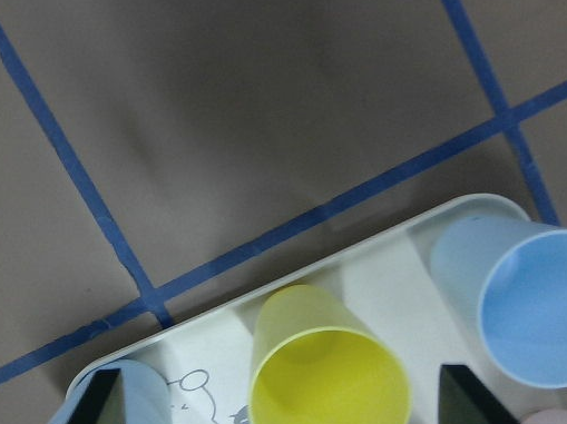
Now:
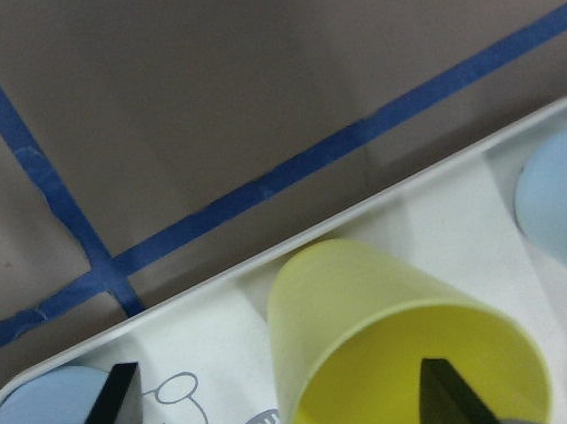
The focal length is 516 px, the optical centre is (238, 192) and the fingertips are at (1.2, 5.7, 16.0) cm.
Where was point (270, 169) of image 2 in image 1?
[258, 236]
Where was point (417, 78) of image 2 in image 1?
[359, 179]
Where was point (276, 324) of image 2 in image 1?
[253, 339]
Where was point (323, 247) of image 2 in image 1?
[292, 290]
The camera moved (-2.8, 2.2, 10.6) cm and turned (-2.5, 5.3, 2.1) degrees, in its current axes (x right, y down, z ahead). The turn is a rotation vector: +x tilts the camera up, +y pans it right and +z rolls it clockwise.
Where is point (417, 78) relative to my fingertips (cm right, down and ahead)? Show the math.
Same point in image 1: (359, 179)
Lens distortion: small
Without the rotation = (359, 179) rotated by (2.5, -5.3, -2.1) degrees = (309, 153)
Parallax in x = 309 - 417 = -108 px
Pixels from centre = 309 - 238 = 71 px
Depth = (focal length * move right - pixels from centre * move ahead) / parallax = (516 * (-2.8) - 71 * 10.6) / (-108) = (-1444.8 - 752.6) / (-108) = -2197.4 / (-108) = 20.3 cm
Right of the camera = (x - centre x) * depth / focal length = (417 - 238) * 20.3 / 516 = 7.0 cm
Down from the camera = (y - centre y) * depth / focal length = (78 - 192) * 20.3 / 516 = -4.5 cm
Offset = (right, down, depth) - fingertips = (7.0, -4.5, 20.3) - (1.2, 5.7, 16.0) = (5.8, -10.2, 4.3) cm
If I closed now, would that point be between the fingertips? no
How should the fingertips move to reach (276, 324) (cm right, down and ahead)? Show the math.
Same point in image 1: (253, 339)
Lens distortion: small
Without the rotation = (253, 339) rotated by (2.5, -5.3, -2.1) degrees = (210, 315)
Parallax in x = 210 - 276 = -66 px
Pixels from centre = 210 - 238 = -28 px
Depth = (focal length * move right - pixels from centre * move ahead) / parallax = (516 * (-2.8) - (-28) * 10.6) / (-66) = (-1444.8 - (-296.8)) / (-66) = -1148 / (-66) = 17.4 cm
Right of the camera = (x - centre x) * depth / focal length = (276 - 238) * 17.4 / 516 = 1.3 cm
Down from the camera = (y - centre y) * depth / focal length = (324 - 192) * 17.4 / 516 = 4.5 cm
Offset = (right, down, depth) - fingertips = (1.3, 4.5, 17.4) - (1.2, 5.7, 16.0) = (0.1, -1.2, 1.4) cm
If I closed now, would that point be between the fingertips? maybe
